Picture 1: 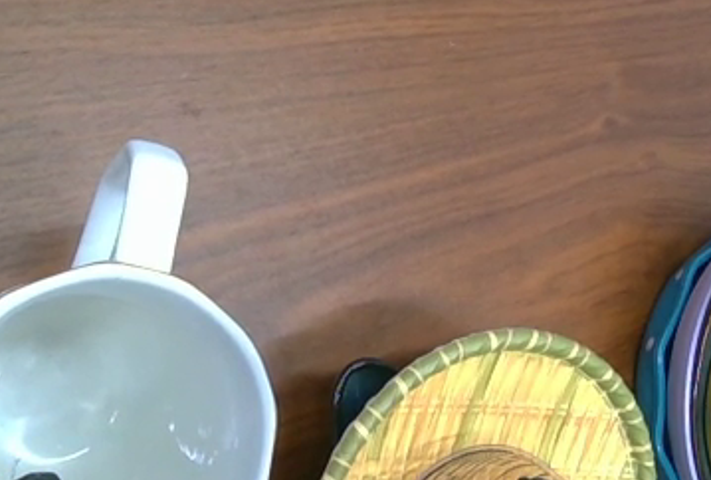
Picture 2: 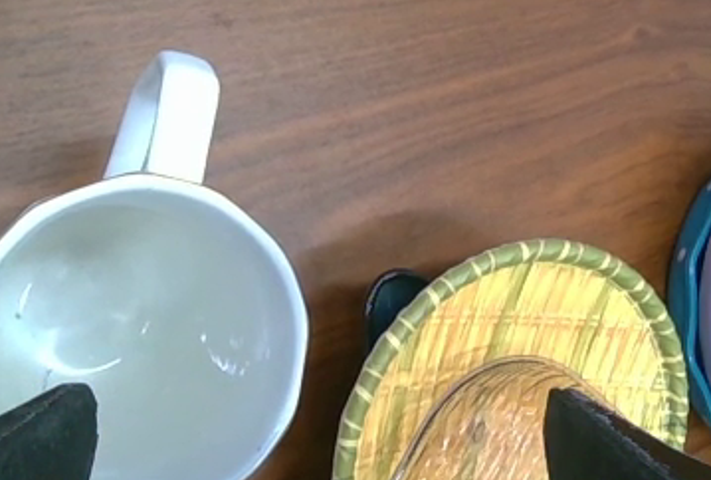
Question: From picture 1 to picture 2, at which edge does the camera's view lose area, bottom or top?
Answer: Top.

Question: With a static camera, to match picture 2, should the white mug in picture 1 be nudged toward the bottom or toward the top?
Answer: Toward the top.

